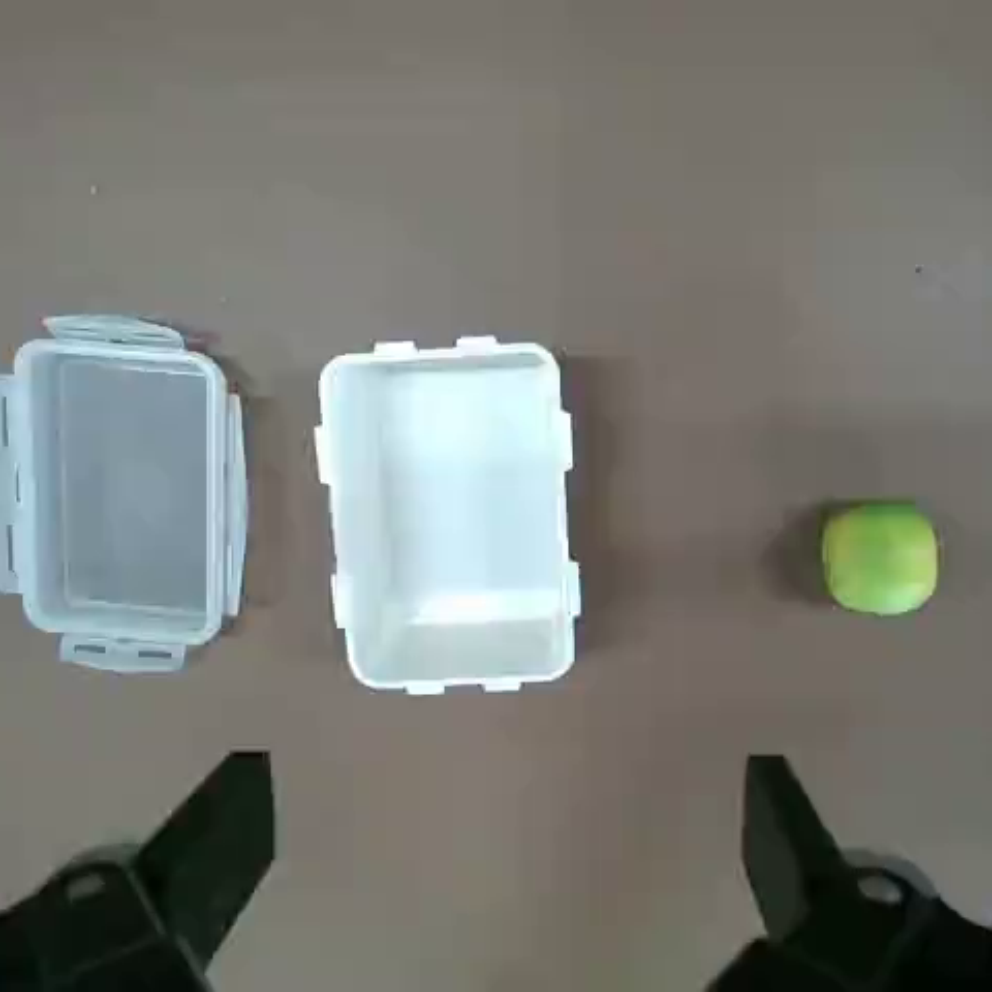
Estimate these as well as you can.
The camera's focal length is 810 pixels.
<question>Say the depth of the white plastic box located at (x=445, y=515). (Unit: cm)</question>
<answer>Roughly 61.6 centimeters from the viewpoint.</answer>
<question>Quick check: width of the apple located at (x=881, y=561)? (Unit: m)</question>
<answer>I'd say 0.078 meters.</answer>
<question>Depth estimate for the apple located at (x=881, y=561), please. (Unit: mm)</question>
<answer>It's about 549 millimeters away.</answer>
